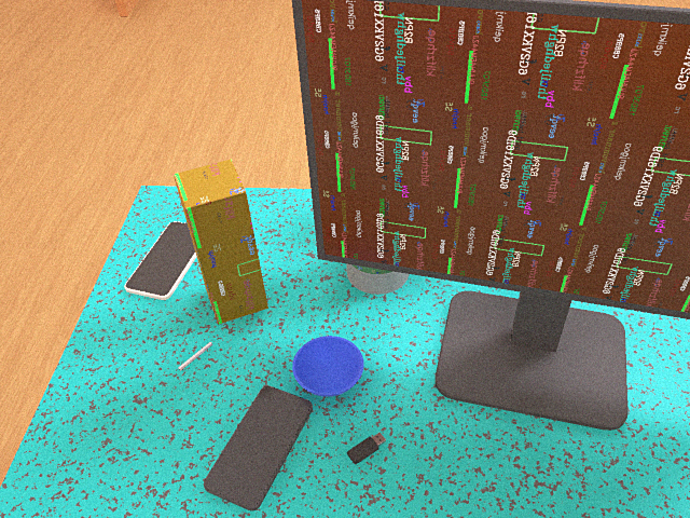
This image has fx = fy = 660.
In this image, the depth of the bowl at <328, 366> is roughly 81.6 centimeters.
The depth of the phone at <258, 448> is 73.7 centimeters.
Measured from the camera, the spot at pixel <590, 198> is 62.5 centimeters away.
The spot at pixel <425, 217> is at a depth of 69.6 centimeters.
